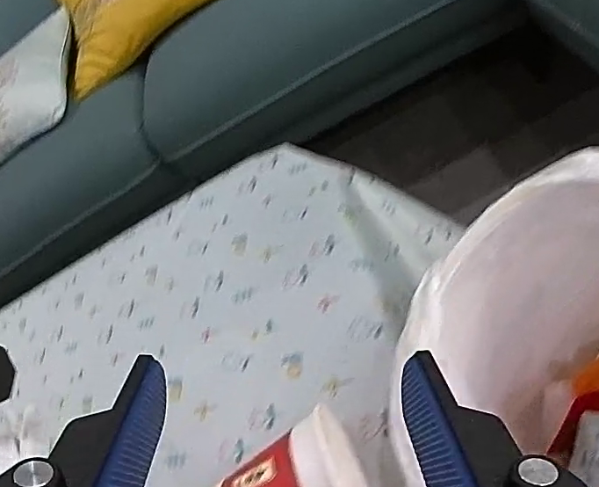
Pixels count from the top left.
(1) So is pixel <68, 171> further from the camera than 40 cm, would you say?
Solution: Yes
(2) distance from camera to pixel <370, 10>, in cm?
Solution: Depth: 81.3 cm.
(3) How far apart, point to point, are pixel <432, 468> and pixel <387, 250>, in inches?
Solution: About 14.0 in, straight-line.
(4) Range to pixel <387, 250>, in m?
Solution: It's roughly 0.448 m from the lens.
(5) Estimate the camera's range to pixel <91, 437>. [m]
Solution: Estimated at 0.090 m.
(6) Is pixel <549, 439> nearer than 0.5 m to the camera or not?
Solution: Yes
